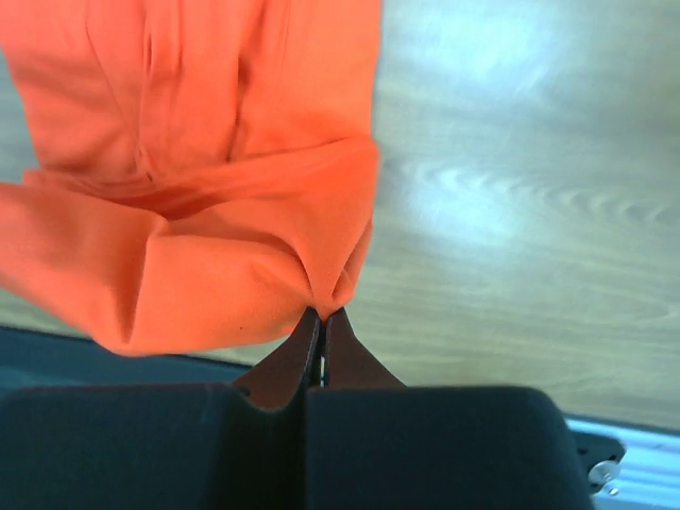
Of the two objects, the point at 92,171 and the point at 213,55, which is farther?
the point at 92,171

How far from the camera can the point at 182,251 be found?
148 mm

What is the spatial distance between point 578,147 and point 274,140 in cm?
20.3

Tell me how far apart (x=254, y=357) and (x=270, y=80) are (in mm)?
221

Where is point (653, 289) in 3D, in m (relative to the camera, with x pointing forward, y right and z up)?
(0.326, 0.246, -0.026)

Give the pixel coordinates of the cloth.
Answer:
(191, 235)

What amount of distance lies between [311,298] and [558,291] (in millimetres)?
257

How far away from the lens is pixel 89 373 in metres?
0.358

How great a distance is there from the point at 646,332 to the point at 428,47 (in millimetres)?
291

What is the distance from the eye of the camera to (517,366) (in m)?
0.357

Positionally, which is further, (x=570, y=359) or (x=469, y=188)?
(x=570, y=359)

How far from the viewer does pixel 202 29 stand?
238mm

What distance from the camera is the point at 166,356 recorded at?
1.151 feet

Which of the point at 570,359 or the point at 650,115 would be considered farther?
the point at 570,359

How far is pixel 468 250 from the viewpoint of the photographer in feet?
1.022

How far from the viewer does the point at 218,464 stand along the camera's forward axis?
3.6cm

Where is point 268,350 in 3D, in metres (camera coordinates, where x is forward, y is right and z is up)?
(0.351, -0.063, -0.078)

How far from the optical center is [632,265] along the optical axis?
12.48 inches
